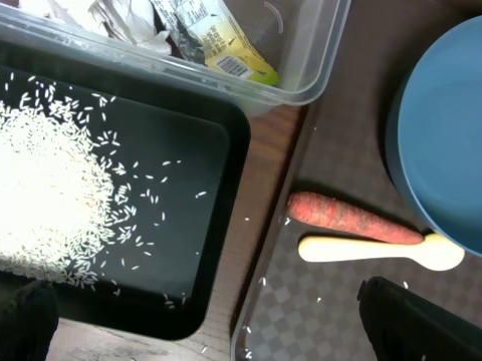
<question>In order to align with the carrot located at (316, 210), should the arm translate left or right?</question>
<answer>Easy: right.</answer>
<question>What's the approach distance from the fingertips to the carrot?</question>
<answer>About 6.3 inches.</answer>
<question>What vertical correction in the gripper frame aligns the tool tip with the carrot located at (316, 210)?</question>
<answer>It's 2.7 inches down.</answer>
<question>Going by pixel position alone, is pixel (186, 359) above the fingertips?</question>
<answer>No.</answer>
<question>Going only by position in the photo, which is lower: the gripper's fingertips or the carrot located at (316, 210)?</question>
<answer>In the photo, the gripper's fingertips appear lower than the carrot located at (316, 210).</answer>
